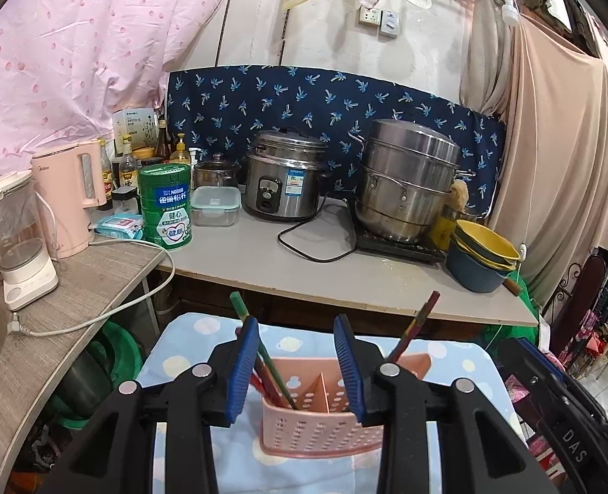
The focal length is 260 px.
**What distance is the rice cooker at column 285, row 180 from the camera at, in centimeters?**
Approx. 70.5 cm

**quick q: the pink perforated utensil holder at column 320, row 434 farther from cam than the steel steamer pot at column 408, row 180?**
No

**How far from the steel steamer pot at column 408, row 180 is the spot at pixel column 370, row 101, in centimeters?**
Approx. 43.6 cm

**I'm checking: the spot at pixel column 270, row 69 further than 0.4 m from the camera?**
Yes

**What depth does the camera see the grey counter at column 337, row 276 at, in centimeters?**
Approx. 57.7 cm

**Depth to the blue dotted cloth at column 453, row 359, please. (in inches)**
Approx. 16.6 in

